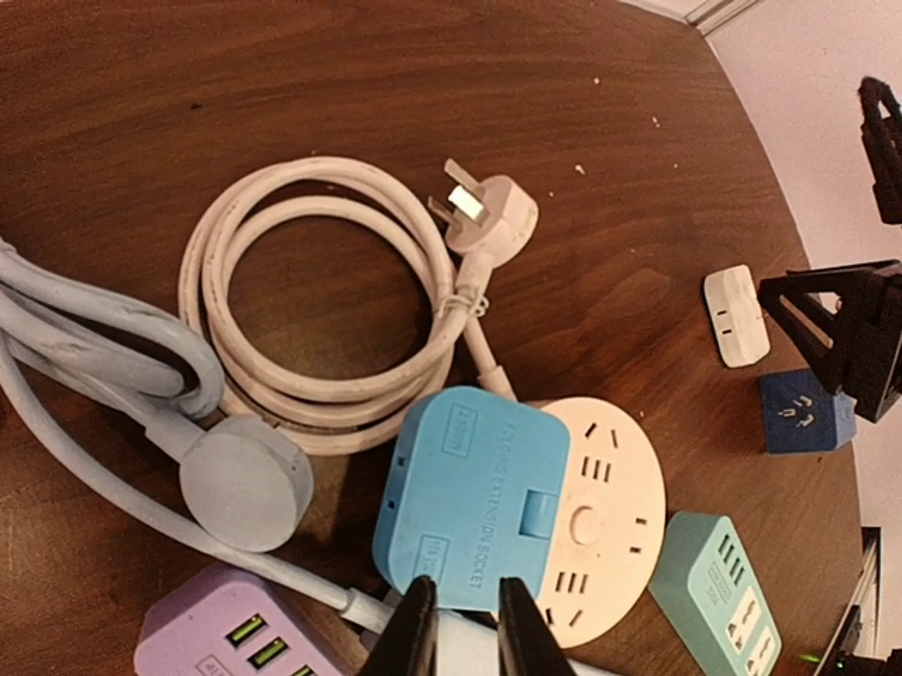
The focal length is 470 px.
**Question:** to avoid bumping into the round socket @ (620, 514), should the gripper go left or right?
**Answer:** left

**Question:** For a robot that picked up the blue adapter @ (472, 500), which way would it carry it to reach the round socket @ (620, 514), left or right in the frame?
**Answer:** right

